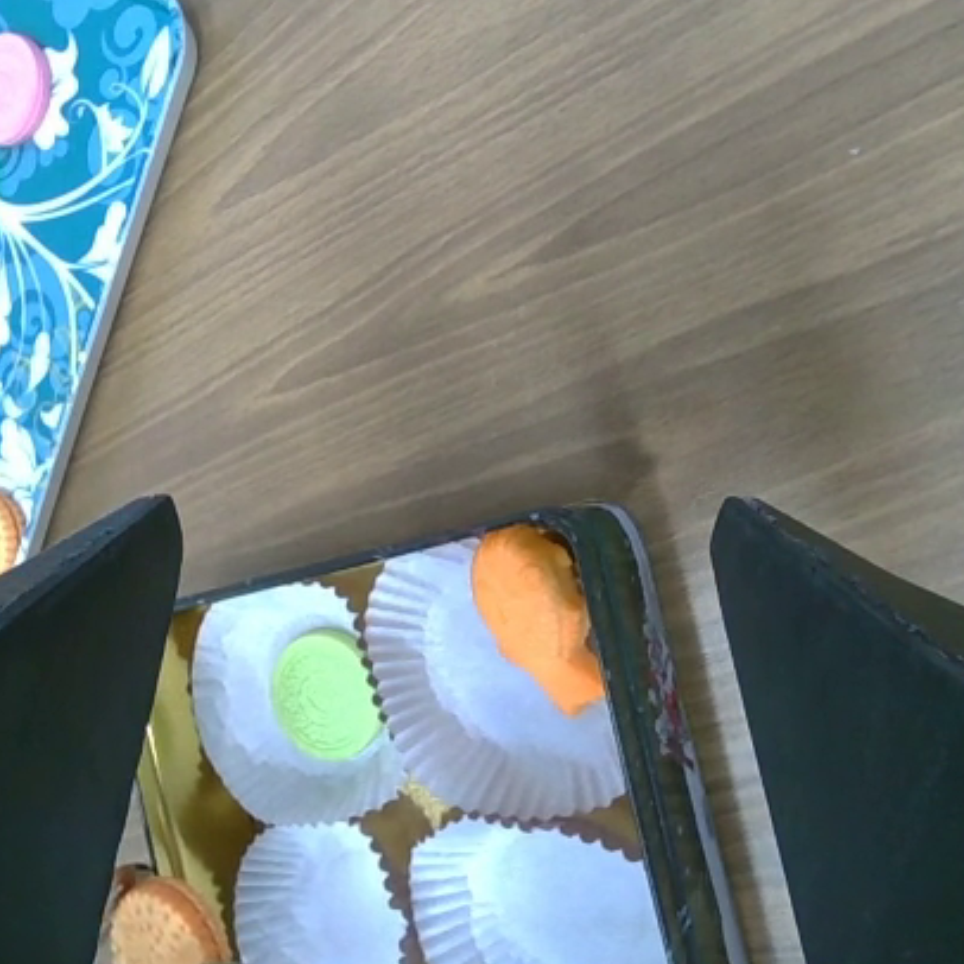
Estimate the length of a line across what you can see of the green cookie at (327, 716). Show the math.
Physical size ≈ 4.3 cm
Edge pixels: (306, 635), (340, 761)
Apparent size = √((340 - 306)² + (761 - 635)²) = 131 px
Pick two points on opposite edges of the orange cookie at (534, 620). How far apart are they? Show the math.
Physical size ≈ 5.2 cm
Edge pixels: (510, 529), (557, 705)
Apparent size = √((557 - 510)² + (705 - 529)²) = 182 px
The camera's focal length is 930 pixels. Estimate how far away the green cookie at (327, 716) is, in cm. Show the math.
Distance = focal length × physical size / apparent size = 930 × 4.3 / 131 = 30.5 cm
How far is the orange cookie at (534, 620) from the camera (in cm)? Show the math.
Distance = focal length × physical size / apparent size = 930 × 5.2 / 182 = 26.6 cm
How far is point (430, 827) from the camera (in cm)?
28.4
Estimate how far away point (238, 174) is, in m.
0.327
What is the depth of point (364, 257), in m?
0.305
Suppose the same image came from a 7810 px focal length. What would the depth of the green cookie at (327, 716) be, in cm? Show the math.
Distance = focal length × physical size / apparent size = 7810 × 4.3 / 131 = 256.4 cm
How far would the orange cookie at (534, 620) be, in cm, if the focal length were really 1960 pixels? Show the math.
Distance = focal length × physical size / apparent size = 1960 × 5.2 / 182 = 56.0 cm
